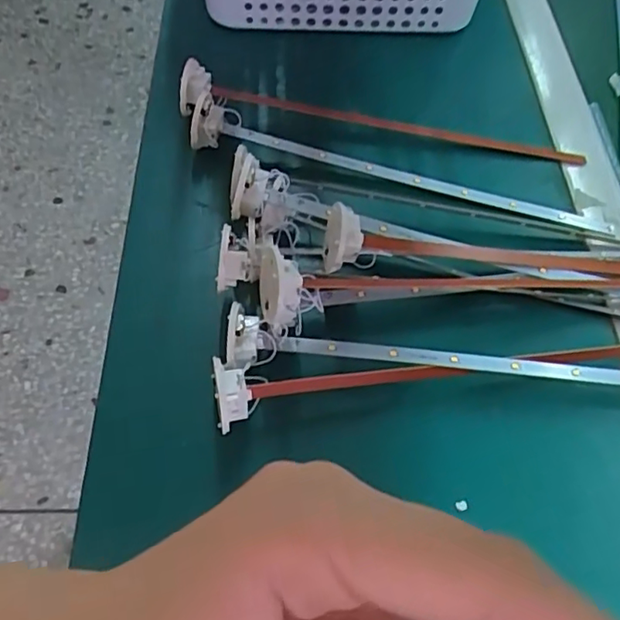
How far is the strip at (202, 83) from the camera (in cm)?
41.1
